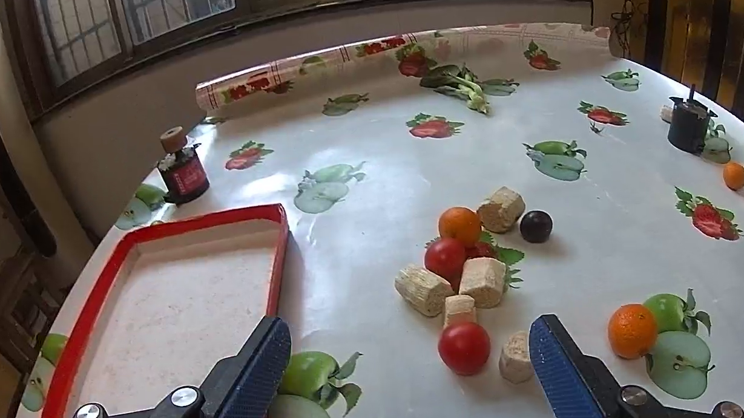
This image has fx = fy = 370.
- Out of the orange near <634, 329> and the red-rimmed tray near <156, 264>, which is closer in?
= orange
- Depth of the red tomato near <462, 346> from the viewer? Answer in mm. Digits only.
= 210
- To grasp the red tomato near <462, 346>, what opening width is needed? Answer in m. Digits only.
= 0.03
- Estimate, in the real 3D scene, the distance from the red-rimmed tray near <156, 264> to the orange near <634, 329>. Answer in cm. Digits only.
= 43
